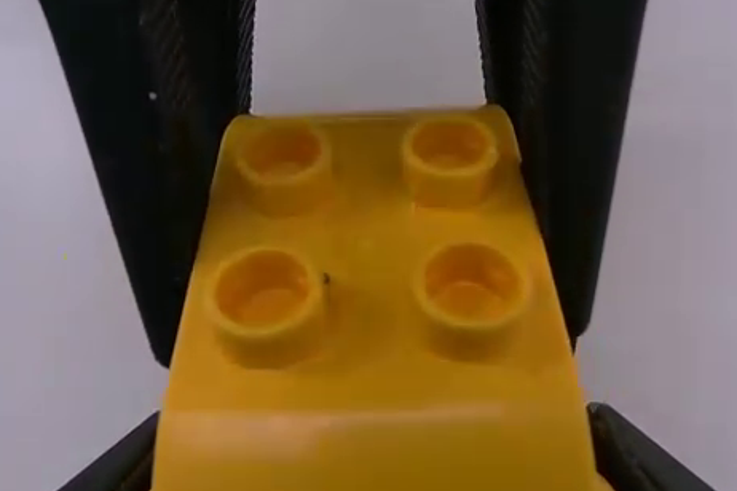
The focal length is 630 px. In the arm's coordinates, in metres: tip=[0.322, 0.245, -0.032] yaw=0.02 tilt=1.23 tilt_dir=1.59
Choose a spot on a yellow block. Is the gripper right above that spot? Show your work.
Yellow block: at (375, 428)
Where the gripper would land: (379, 445)
Offset right in the image: about 0.000 m
Offset up in the image: about -0.018 m, ignoring height (the point only appears above the landing spot because of the viewpoint)
Image right, in the arm's axes = (cos(yaw), sin(yaw)) = (cos(0.02), sin(0.02)) = (1.000, 0.020)
Image up, in the arm's axes = (-sin(yaw), cos(yaw)) = (-0.020, 1.000)
Move = offset right * image right + offset up * image up = 0.000 * (1.000, 0.020) + (-0.018) * (-0.020, 1.000) = (0.000, -0.018) m
New position = tip + move = (0.322, 0.245) + (0.000, -0.018) = (0.322, 0.227) m
Distance to move = sqrt(0.000^2 + (-0.018)^2) = 0.018 m
Lined up (within 0.02 m)? 0.018 < 0.02, so yes
